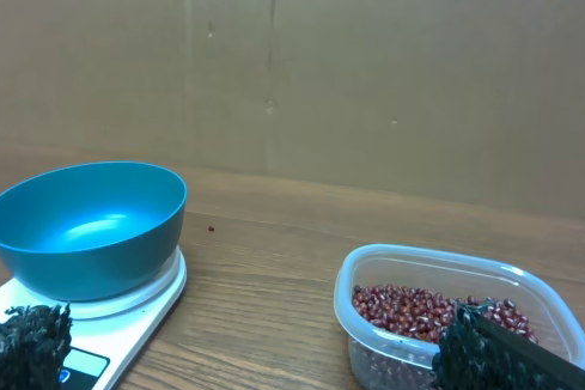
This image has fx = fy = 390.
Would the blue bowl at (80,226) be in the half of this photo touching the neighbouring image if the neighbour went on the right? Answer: no
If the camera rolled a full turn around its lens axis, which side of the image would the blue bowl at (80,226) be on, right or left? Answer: left
